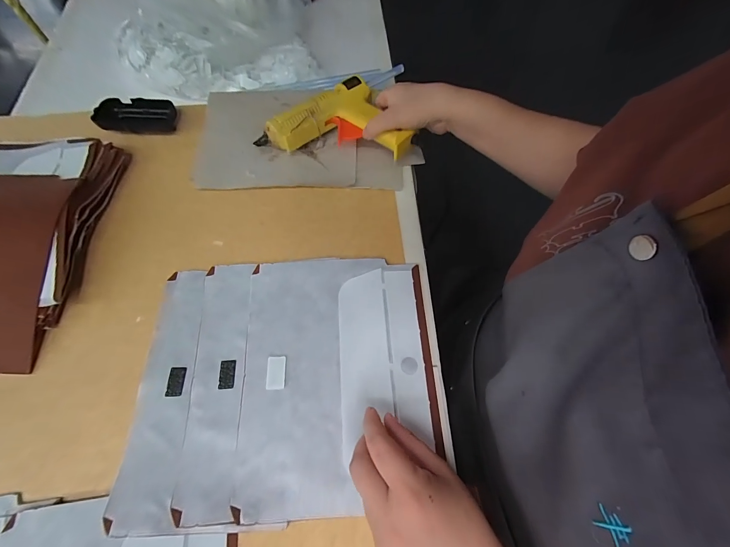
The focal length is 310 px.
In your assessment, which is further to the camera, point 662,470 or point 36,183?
point 36,183

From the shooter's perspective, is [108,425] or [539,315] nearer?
[539,315]

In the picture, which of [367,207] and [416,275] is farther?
[367,207]

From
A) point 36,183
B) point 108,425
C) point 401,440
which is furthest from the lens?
point 36,183

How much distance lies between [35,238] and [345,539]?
47.4 centimetres

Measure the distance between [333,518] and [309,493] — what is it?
0.094ft

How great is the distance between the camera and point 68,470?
0.955ft

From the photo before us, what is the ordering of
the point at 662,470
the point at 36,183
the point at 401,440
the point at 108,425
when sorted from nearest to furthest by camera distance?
the point at 662,470, the point at 401,440, the point at 108,425, the point at 36,183

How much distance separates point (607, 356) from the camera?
0.18 m

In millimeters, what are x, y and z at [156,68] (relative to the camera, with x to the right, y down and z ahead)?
(-362, -356, 534)

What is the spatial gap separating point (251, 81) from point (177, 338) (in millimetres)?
480

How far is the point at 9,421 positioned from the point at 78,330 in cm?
10.0

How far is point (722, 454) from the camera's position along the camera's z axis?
4.75 inches

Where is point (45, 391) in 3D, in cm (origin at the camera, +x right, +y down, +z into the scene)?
(-33.6, 12.4, 32.3)

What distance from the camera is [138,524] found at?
0.27m

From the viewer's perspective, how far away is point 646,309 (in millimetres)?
172

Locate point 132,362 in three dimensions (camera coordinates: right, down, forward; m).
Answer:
(-0.252, 0.096, 0.334)

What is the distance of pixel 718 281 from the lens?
15.1 centimetres

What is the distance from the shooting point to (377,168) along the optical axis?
1.429 ft

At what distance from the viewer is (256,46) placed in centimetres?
55.0

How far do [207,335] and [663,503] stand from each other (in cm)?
37.3

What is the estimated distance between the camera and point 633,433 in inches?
6.17

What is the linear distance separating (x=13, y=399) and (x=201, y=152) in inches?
13.95
